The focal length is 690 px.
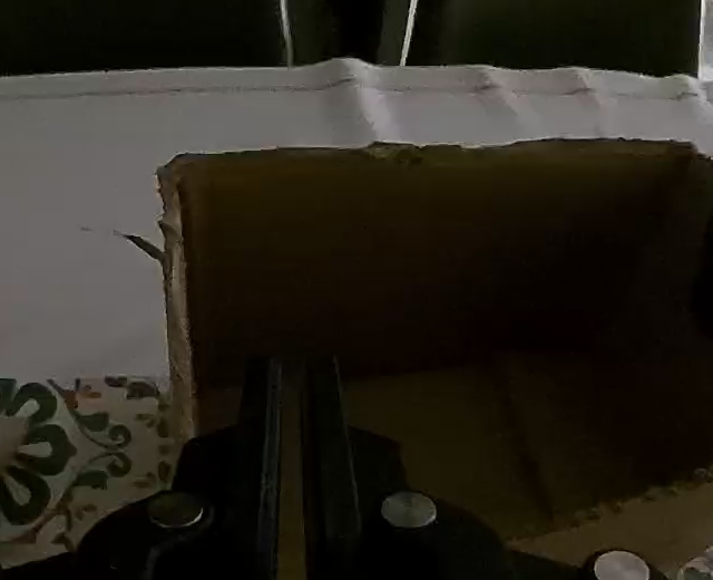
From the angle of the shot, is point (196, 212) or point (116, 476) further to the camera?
point (116, 476)

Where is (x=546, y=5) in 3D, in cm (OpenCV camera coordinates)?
(22.6, -32.0, 72.0)

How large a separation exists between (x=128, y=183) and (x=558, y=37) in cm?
54.1

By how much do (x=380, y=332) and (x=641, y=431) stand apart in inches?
5.51

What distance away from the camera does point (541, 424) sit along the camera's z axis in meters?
0.331

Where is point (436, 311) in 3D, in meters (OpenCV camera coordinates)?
(0.036, 0.010, 0.309)

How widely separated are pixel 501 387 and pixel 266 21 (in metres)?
0.390

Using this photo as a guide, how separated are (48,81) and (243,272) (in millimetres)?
353

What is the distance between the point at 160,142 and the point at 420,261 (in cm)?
26.4

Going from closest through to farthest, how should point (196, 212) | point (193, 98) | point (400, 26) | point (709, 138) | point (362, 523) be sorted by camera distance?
point (362, 523) < point (196, 212) < point (193, 98) < point (709, 138) < point (400, 26)

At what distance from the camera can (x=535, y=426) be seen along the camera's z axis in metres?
0.330

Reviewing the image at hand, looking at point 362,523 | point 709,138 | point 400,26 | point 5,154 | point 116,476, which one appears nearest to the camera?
point 362,523

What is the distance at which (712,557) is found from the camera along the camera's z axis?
0.308 m

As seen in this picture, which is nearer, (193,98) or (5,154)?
(5,154)

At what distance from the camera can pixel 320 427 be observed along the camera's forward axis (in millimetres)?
111

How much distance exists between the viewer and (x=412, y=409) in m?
0.332

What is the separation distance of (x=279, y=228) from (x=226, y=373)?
89 millimetres

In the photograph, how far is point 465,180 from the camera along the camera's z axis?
252 mm

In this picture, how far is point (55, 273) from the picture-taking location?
14.83 inches

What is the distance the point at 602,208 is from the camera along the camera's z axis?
28.3 centimetres

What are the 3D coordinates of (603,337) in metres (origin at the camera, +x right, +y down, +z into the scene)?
(0.131, 0.027, 0.348)

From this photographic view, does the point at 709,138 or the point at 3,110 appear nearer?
the point at 3,110

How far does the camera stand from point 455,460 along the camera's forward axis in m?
0.315
